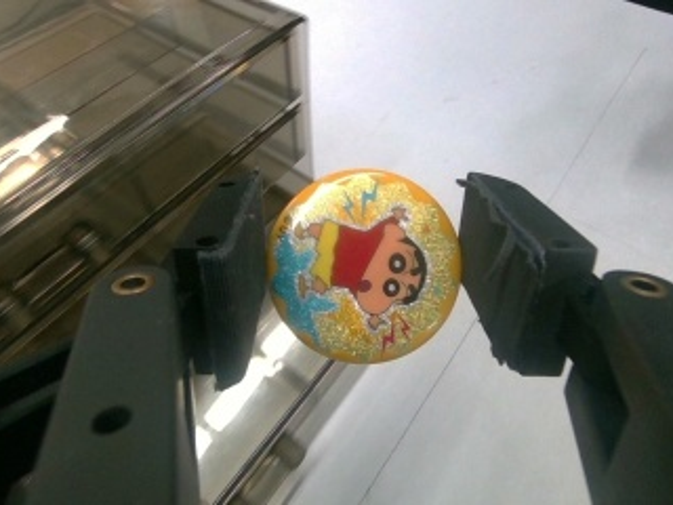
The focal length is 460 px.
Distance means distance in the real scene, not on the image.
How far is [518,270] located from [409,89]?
0.247 meters

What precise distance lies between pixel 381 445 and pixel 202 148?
5.19 inches

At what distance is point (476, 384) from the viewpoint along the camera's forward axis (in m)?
0.196

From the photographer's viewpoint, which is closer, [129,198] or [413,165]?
[129,198]

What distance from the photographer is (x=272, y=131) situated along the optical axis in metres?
0.188

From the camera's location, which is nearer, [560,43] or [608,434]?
[608,434]

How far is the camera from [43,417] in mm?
66

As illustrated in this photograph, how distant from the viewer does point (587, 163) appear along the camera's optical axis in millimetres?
272

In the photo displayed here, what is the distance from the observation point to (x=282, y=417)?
185 millimetres

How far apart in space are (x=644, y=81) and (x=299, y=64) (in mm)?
271

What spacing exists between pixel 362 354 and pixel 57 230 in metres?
0.090

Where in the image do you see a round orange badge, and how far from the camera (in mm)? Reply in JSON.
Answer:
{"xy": [364, 264], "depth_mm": 96}

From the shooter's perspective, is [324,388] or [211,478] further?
[324,388]

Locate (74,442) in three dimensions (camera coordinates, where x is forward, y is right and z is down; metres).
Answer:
(0.049, -0.029, 0.021)

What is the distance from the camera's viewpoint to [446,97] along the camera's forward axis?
0.302 meters

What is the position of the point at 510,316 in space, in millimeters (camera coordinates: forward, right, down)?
(89, 34, 13)

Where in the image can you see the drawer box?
[45, 135]

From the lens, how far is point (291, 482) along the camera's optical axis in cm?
17.2

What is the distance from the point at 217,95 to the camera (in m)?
0.156
